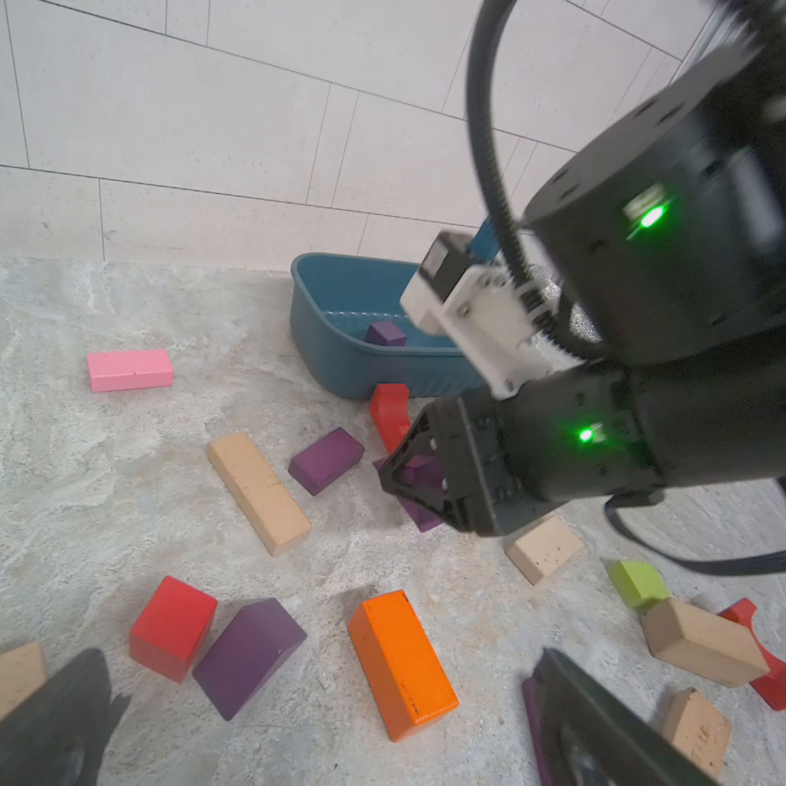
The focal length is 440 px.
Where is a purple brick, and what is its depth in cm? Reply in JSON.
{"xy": [260, 636], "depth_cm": 21.3}
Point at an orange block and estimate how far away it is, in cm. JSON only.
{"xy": [413, 692], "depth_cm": 21.6}
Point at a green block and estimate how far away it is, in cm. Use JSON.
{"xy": [640, 585], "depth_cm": 31.8}
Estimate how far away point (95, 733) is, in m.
0.09
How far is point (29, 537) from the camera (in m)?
0.24
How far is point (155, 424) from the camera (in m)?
0.33
